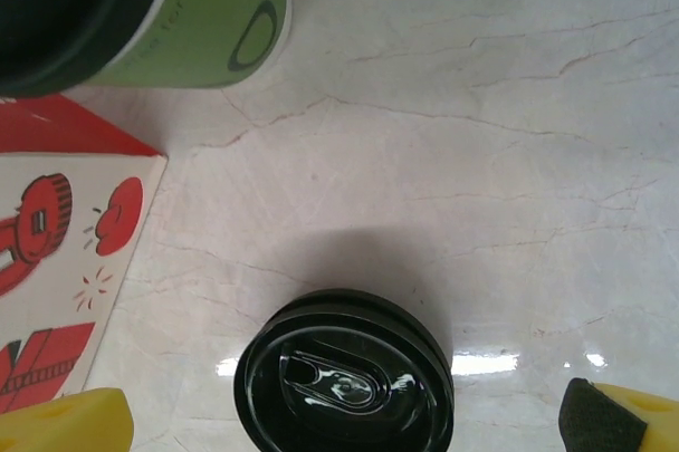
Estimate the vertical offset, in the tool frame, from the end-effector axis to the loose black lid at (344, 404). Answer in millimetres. 77mm down
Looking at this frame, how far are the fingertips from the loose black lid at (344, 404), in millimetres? ~107mm
